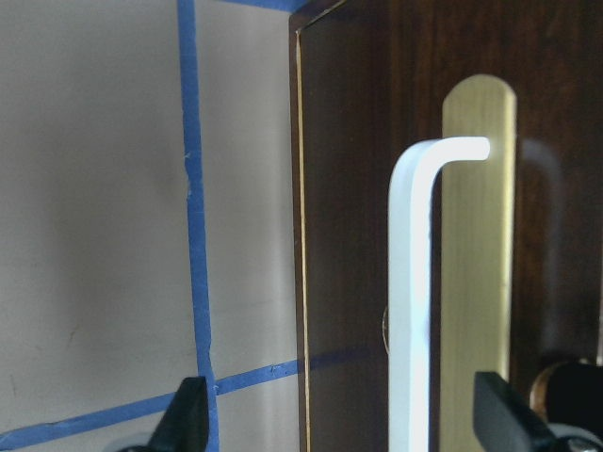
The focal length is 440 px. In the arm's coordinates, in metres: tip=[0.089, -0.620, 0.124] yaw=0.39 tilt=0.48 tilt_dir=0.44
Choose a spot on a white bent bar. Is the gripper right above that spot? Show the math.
White bent bar: pixel (417, 169)
Spot straight below the gripper: (228, 304)
Gap right in the image ≈ 0.011 m
Gap up in the image ≈ 0.078 m
Image right, in the arm's axes = (cos(yaw), sin(yaw)) = (cos(0.39), sin(0.39)) = (0.925, 0.380)
Image up, in the arm's axes = (-sin(yaw), cos(yaw)) = (-0.380, 0.925)
Move = gap right · image right + gap up · image up = 0.011 · (0.925, 0.380) + 0.078 · (-0.380, 0.925) = (-0.019, 0.076) m
Goal = tip + move = (0.089, -0.620) + (-0.019, 0.076) = (0.070, -0.544) m
Distance to move = √((-0.019)² + 0.076²) = 0.078 m
Lined up (within 0.02 m)? 0.078 ≥ 0.02, so no
